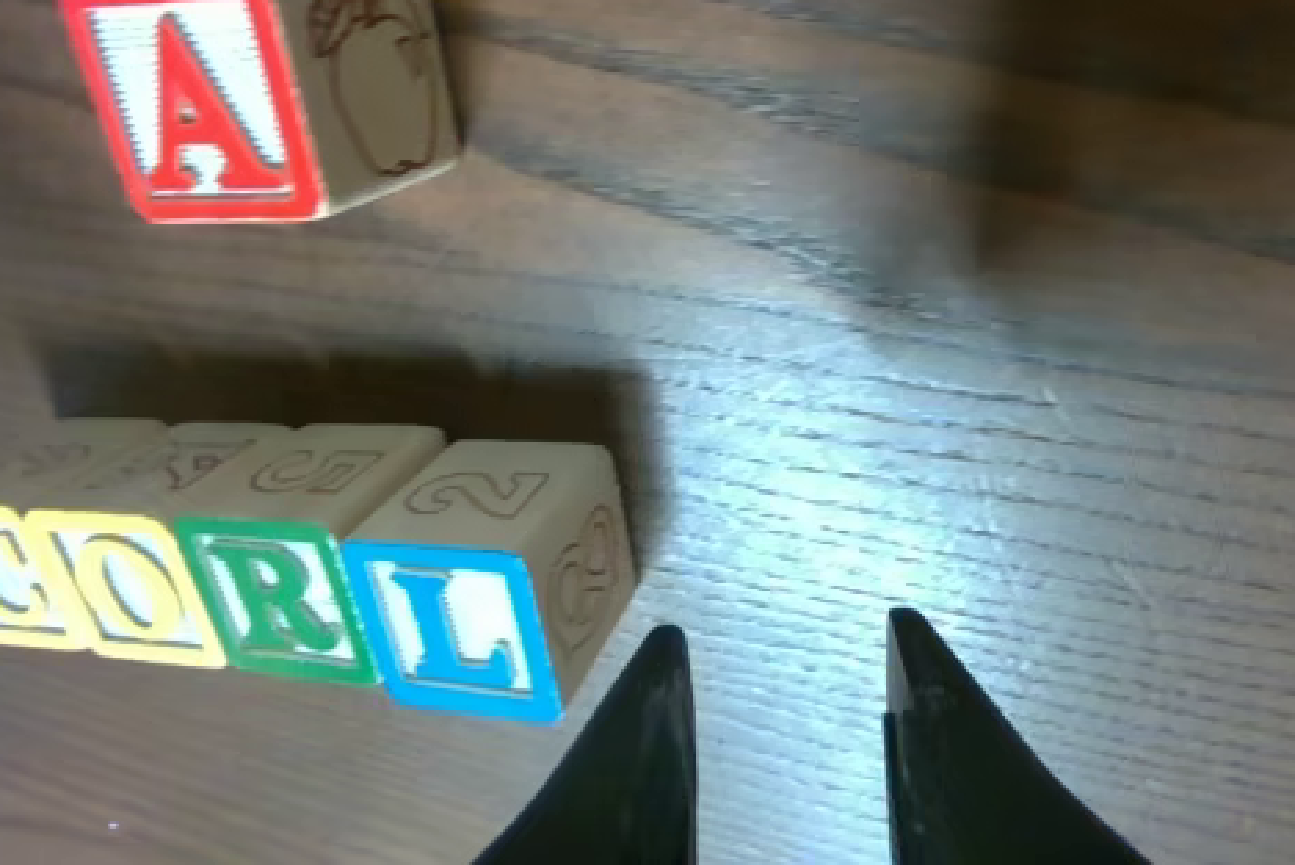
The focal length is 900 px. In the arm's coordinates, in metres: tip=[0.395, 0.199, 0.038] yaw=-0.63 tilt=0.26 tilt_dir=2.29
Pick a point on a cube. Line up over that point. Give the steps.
Cube: pixel (288, 501)
Going straight down, the gripper lands at: (839, 483)
Offset right in the image ≈ -0.078 m
Offset up in the image ≈ -0.001 m
Image right, in the arm's axes = (cos(yaw), sin(yaw)) = (cos(-0.63), sin(-0.63)) = (0.808, -0.589)
Image up, in the arm's axes = (-sin(yaw), cos(yaw)) = (0.589, 0.808)
Move = offset right · image right + offset up · image up = -0.078 · (0.808, -0.589) + (-0.001) · (0.589, 0.808) = (-0.064, 0.045) m
Target = tip + move = (0.395, 0.199) + (-0.064, 0.045) = (0.331, 0.244) m
Distance to move = √((-0.064)² + 0.045²) = 0.078 m
Lined up already (within 0.02 m)? 0.078 ≥ 0.02, so no
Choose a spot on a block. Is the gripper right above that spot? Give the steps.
Block: pixel (258, 59)
Going straight down, the gripper lands at: (839, 483)
Offset right in the image ≈ -0.062 m
Offset up in the image ≈ 0.063 m
Image right, in the arm's axes = (cos(yaw), sin(yaw)) = (cos(-0.63), sin(-0.63)) = (0.808, -0.589)
Image up, in the arm's axes = (-sin(yaw), cos(yaw)) = (0.589, 0.808)
Move = offset right · image right + offset up · image up = -0.062 · (0.808, -0.589) + 0.063 · (0.589, 0.808) = (-0.013, 0.087) m
Target = tip + move = (0.395, 0.199) + (-0.013, 0.087) = (0.382, 0.286) m
Distance to move = √((-0.013)² + 0.087²) = 0.088 m
Lined up (within 0.02 m)? 0.088 ≥ 0.02, so no
